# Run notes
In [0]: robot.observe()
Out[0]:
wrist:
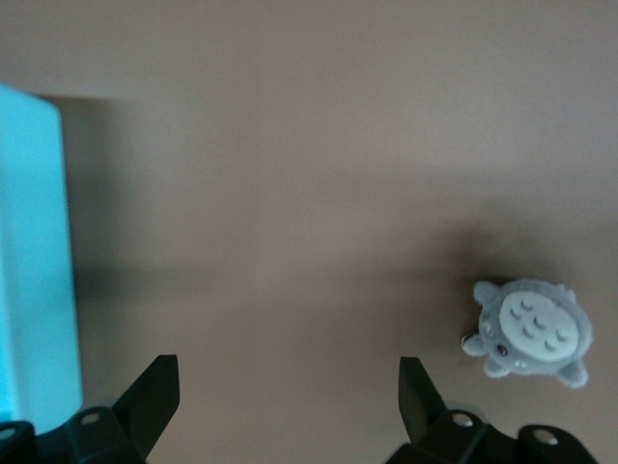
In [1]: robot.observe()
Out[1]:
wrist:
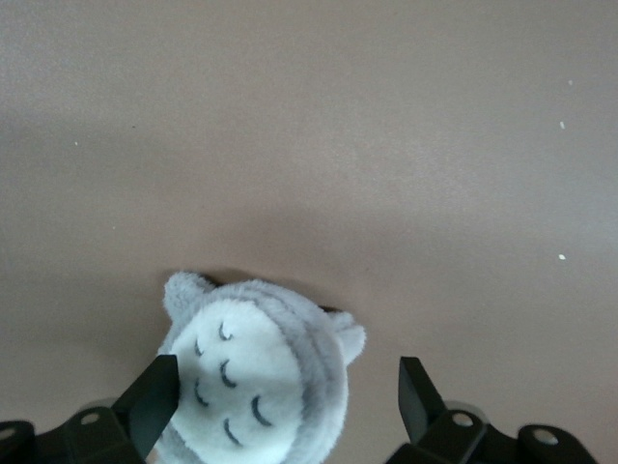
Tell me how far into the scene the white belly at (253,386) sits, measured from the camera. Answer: 13.9 centimetres, roughly.
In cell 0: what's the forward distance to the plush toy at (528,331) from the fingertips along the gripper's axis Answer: 17.5 centimetres along the approach axis.
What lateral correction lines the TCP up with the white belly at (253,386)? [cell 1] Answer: Roughly 1.1 centimetres to the left for the white belly at (253,386).
